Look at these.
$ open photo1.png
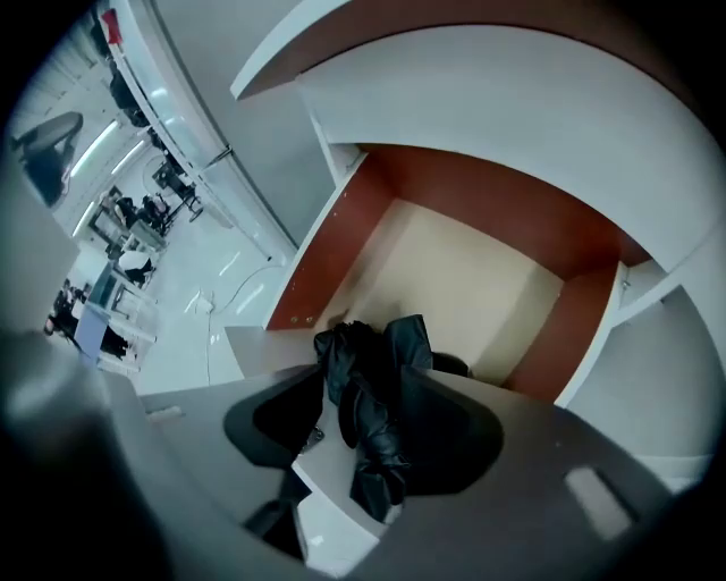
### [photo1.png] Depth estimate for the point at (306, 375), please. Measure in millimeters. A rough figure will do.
79

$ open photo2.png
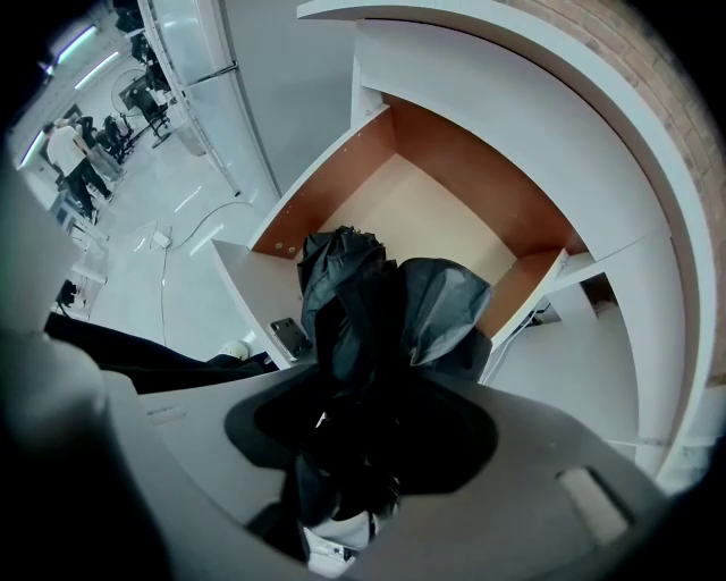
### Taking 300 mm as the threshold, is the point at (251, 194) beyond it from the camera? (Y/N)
Y

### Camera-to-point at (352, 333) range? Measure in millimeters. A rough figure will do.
93

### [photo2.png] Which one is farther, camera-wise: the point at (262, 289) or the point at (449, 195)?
point at (449, 195)

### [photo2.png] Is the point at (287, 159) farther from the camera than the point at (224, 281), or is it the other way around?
point at (287, 159)

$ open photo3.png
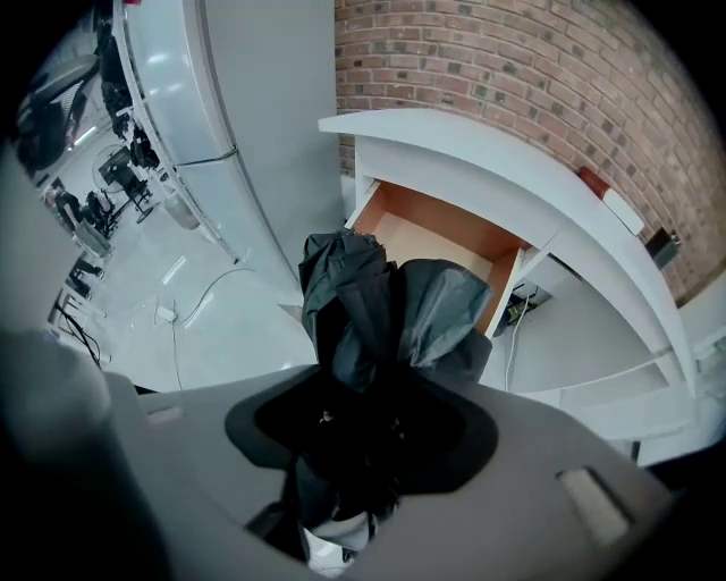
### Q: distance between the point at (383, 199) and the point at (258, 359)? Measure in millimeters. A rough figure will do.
928

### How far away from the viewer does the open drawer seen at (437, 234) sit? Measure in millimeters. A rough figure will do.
358

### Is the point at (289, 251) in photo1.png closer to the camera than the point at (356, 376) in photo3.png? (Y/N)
N

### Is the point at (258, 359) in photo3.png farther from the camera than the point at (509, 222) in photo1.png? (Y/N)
Y

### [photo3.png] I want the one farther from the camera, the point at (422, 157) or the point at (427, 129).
point at (422, 157)

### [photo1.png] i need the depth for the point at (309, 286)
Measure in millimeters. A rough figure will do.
239

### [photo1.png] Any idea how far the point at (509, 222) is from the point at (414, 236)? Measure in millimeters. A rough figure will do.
127

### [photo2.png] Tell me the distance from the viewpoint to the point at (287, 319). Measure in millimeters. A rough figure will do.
163

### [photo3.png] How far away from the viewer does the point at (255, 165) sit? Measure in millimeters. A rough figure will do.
386

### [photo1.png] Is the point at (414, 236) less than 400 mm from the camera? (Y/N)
Y

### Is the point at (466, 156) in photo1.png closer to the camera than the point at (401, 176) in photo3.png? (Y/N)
Y

